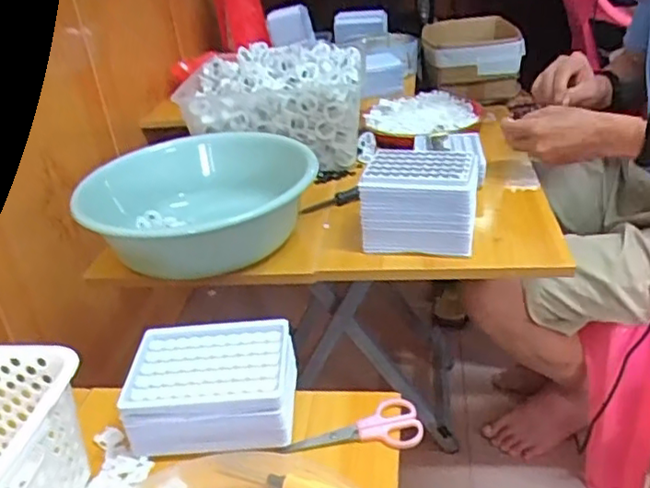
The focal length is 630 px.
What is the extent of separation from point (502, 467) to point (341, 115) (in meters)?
0.66

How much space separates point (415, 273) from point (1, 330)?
60.4 cm

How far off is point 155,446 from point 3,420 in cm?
12.7

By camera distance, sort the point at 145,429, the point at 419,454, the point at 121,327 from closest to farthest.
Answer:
the point at 145,429, the point at 419,454, the point at 121,327

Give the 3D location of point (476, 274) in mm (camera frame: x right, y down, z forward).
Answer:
(175, 36, 725)

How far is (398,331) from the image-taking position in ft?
4.29

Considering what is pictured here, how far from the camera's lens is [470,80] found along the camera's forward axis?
1407 mm

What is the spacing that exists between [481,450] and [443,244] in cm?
52.7

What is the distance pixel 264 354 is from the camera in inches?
20.87

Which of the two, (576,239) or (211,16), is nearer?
(576,239)

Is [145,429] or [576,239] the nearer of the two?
[145,429]

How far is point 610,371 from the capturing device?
0.95 m

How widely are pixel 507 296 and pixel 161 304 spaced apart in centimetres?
68.9

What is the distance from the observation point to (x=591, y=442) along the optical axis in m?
0.99

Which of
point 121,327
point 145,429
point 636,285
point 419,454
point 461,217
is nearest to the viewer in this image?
point 145,429

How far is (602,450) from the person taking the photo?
0.99m

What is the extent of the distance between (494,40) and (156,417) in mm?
1167

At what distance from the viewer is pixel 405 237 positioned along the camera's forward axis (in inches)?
28.77

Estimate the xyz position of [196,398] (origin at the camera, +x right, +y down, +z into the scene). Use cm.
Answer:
(-10.1, 12.1, 49.1)

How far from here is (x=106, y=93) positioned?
1.16 m

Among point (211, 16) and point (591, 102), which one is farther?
point (211, 16)

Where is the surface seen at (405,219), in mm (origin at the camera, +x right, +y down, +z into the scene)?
(93, -28, 724)

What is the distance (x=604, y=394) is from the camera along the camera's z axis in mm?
983
